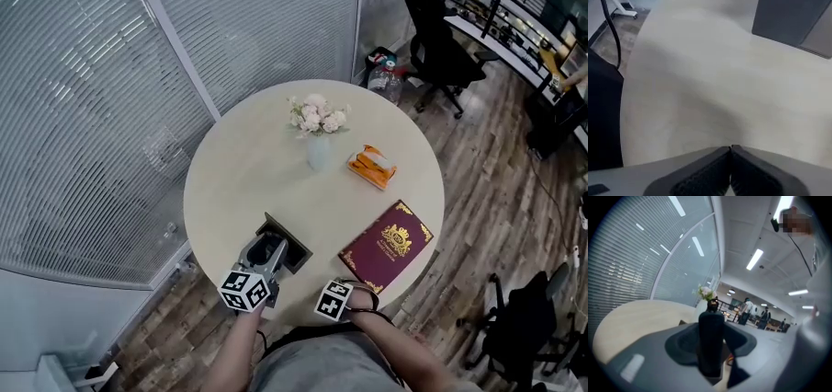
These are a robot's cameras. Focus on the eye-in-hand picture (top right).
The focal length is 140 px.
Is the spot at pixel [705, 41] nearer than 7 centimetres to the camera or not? no
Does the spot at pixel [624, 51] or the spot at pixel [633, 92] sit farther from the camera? spot at pixel [624, 51]
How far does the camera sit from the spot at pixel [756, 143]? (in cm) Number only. 10.7
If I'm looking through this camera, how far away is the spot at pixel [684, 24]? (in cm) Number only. 17.4
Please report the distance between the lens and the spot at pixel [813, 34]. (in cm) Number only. 11.7
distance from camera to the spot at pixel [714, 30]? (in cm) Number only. 15.6
